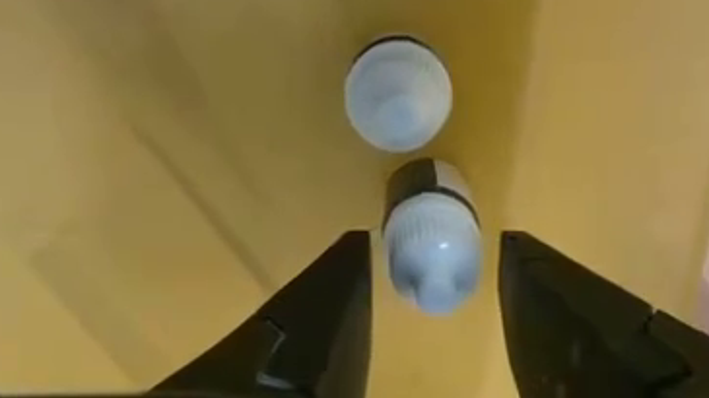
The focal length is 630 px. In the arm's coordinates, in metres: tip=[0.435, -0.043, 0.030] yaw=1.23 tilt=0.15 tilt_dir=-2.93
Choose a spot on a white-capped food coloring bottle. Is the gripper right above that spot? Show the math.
White-capped food coloring bottle: pixel (430, 239)
Where the gripper would land: (447, 264)
Offset right in the picture: about -0.004 m
Offset up in the picture: about 0.007 m
Picture right, in the arm's axes = (cos(yaw), sin(yaw)) = (cos(1.23), sin(1.23)) = (0.334, 0.942)
Picture up, in the arm's axes = (-sin(yaw), cos(yaw)) = (-0.942, 0.334)
Move = offset right * picture right + offset up * picture up = -0.004 * (0.334, 0.942) + 0.007 * (-0.942, 0.334) = (-0.008, -0.001) m
Target = tip + move = (0.435, -0.043) + (-0.008, -0.001) = (0.427, -0.044) m
Length of the move = sqrt((-0.008)^2 + (-0.001)^2) = 0.008 m
Lined up (within 0.02 m)? 0.008 < 0.02, so yes
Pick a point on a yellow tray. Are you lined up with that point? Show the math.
Yellow tray: pixel (61, 181)
Where the gripper would land: (447, 264)
Offset right in the picture: about -0.089 m
Offset up in the picture: about 0.005 m
Picture right, in the arm's axes = (cos(yaw), sin(yaw)) = (cos(1.23), sin(1.23)) = (0.334, 0.942)
Picture up, in the arm's axes = (-sin(yaw), cos(yaw)) = (-0.942, 0.334)
Move = offset right * picture right + offset up * picture up = -0.089 * (0.334, 0.942) + 0.005 * (-0.942, 0.334) = (-0.034, -0.082) m
Target = tip + move = (0.435, -0.043) + (-0.034, -0.082) = (0.401, -0.125) m
Length of the move = sqrt((-0.034)^2 + (-0.082)^2) = 0.089 m
Lined up (within 0.02 m)? 0.089 >= 0.02, so no
